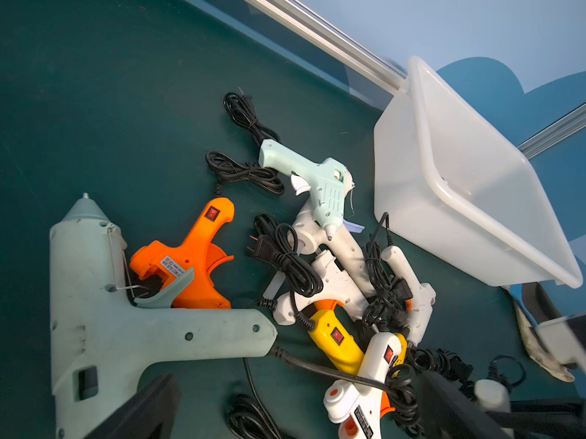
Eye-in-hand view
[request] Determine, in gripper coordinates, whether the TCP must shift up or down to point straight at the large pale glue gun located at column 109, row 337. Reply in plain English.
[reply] It's down.
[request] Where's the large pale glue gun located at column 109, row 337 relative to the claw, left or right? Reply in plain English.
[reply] Left, as far as I can tell.
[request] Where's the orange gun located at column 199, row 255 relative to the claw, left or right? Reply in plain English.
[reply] Left, as far as I can tell.
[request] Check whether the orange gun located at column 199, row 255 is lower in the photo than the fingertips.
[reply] No.
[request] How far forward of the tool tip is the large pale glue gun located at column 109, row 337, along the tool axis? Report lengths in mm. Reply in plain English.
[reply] Close to 48 millimeters.
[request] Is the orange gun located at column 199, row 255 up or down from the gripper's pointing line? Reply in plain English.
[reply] It's down in the gripper's frame.
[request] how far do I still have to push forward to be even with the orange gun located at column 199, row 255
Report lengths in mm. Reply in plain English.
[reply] About 123 millimeters.
